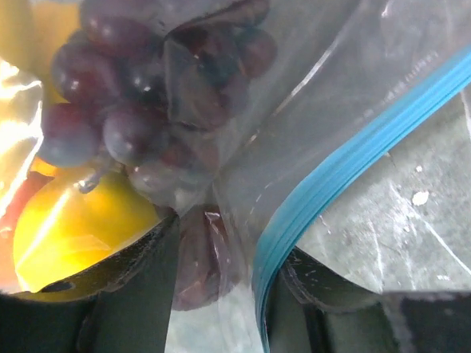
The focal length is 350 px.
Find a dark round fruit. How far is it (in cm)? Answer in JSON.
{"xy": [70, 145], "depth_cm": 11.6}
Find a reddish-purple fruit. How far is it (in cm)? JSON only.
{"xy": [117, 11], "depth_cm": 11.4}
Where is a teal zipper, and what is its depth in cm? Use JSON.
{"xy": [362, 151], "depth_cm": 17.2}
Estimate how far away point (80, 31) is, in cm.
11.4
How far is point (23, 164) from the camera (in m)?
0.12
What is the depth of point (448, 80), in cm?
14.9
